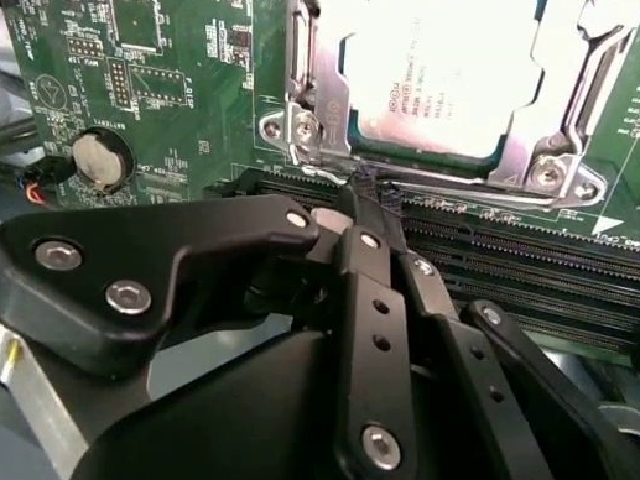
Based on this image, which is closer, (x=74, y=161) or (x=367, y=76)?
(x=367, y=76)

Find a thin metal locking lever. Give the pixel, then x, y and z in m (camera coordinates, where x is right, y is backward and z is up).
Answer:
[295,35], at (-0.007, -0.131, 0.055)

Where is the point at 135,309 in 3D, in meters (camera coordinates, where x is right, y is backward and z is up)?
(-0.026, -0.070, -0.010)

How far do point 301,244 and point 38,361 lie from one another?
0.179 feet

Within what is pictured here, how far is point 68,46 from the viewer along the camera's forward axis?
162 millimetres

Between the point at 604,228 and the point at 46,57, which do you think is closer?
the point at 604,228

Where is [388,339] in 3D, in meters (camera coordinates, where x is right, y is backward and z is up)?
(0.012, -0.083, -0.017)

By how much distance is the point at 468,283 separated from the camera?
0.163 m

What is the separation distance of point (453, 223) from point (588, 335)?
60mm

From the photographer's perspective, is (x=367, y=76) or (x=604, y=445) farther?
(x=367, y=76)

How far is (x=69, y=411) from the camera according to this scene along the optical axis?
0.065m

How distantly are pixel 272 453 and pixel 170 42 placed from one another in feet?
0.424

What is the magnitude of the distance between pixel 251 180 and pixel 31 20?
8.9 cm

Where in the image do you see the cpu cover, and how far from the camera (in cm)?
(321, 85), 13.6 cm

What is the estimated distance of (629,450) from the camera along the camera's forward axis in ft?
0.290

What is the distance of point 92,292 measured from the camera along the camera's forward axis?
70 millimetres

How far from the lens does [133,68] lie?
0.159 m

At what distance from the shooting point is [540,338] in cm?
16.8

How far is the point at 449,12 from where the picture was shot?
11.5 cm
